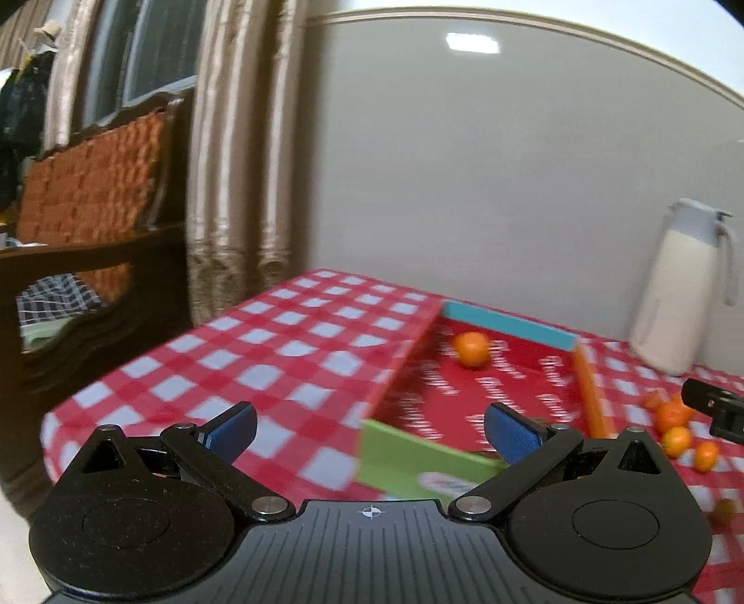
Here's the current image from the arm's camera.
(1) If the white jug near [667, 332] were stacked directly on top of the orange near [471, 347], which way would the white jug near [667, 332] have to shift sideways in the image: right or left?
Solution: Left
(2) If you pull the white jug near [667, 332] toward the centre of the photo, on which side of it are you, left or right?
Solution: Left
